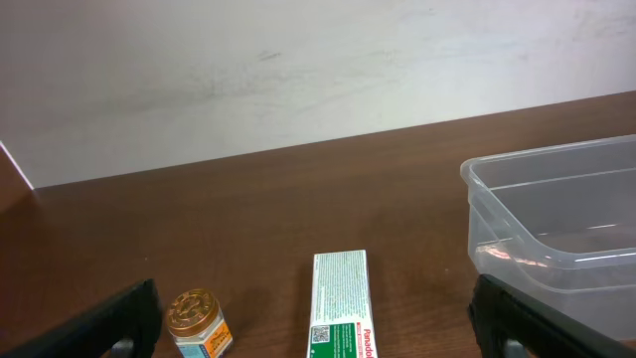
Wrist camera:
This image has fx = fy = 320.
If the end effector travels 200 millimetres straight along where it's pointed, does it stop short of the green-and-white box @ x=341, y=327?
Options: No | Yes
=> No
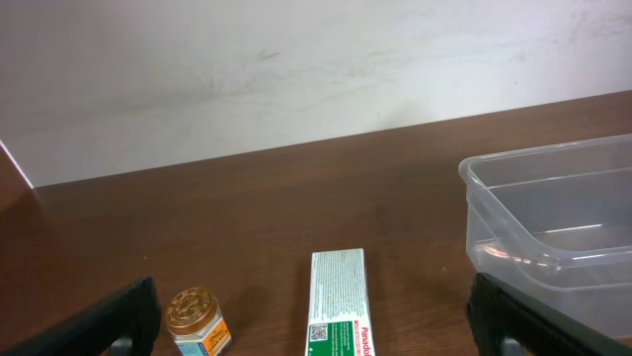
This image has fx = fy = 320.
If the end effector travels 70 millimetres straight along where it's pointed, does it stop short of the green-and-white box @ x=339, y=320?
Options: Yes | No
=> Yes
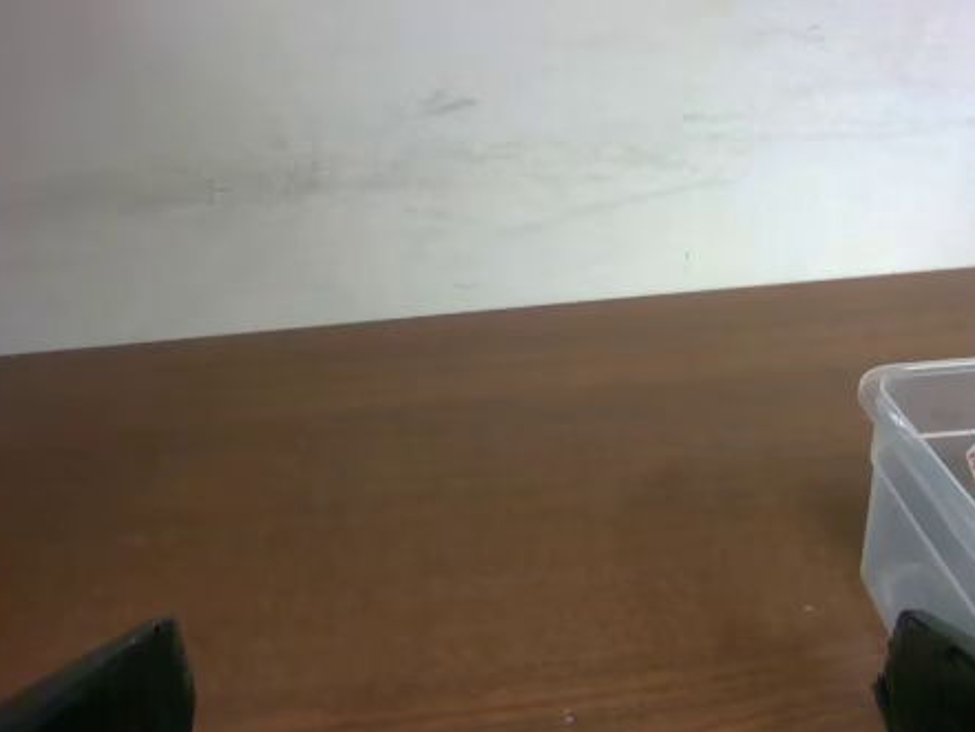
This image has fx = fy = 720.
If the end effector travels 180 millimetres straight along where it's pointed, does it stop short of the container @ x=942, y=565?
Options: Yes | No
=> No
